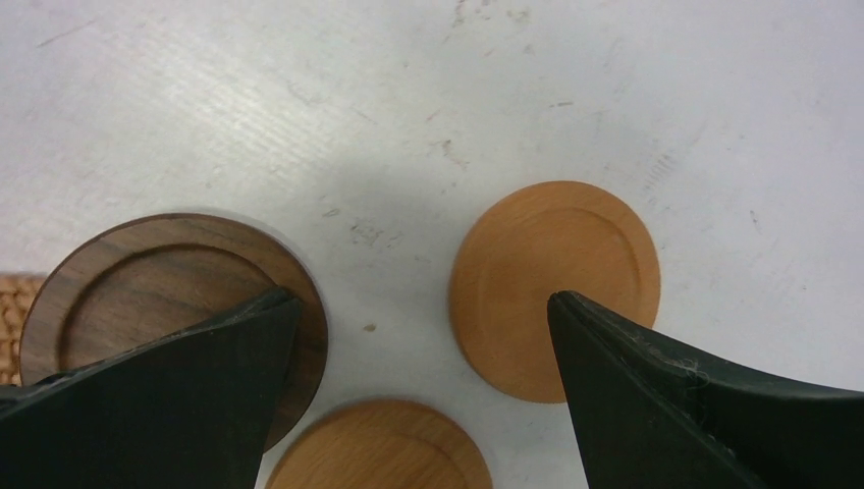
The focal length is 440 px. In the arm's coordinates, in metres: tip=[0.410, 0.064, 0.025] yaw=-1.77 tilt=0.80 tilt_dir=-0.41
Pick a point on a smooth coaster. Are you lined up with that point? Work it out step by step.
Smooth coaster: at (559, 238)
Spot straight below the gripper: (410, 287)
Gap right in the picture ≈ 0.059 m
Gap up in the picture ≈ 0.018 m
Picture right, in the arm's axes = (cos(yaw), sin(yaw)) = (cos(-1.77), sin(-1.77)) = (-0.198, -0.980)
Picture up, in the arm's axes = (-sin(yaw), cos(yaw)) = (0.980, -0.198)
Move = gap right * picture right + gap up * picture up = 0.059 * (-0.198, -0.980) + 0.018 * (0.980, -0.198) = (0.006, -0.061) m
Target = tip + move = (0.410, 0.064) + (0.006, -0.061) = (0.416, 0.003) m
Length of the move = sqrt(0.006^2 + (-0.061)^2) = 0.061 m
Lined up (within 0.02 m)? 0.061 >= 0.02, so no
